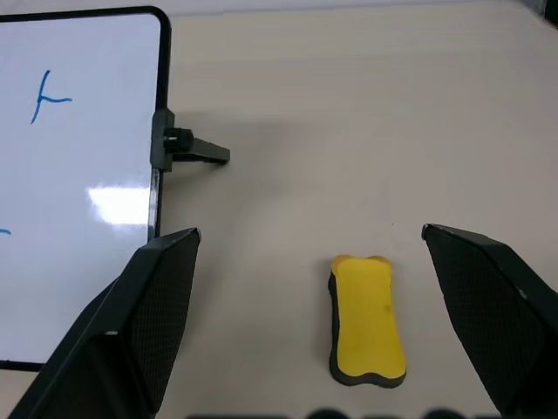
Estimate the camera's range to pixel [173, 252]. The camera is 0.080 m from pixel [173, 252].
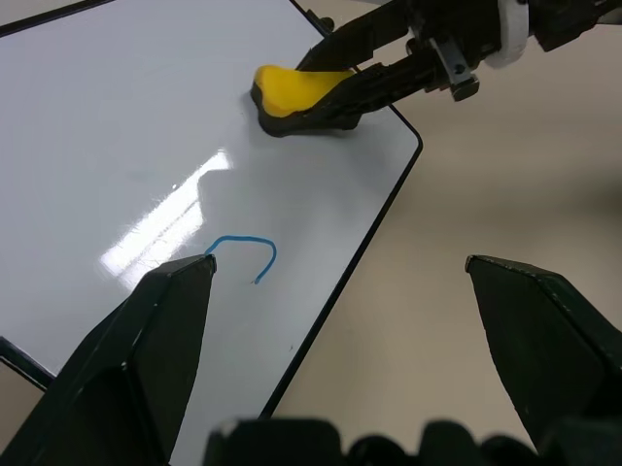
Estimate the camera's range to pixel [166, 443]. The camera is 0.069 m from pixel [166, 443].
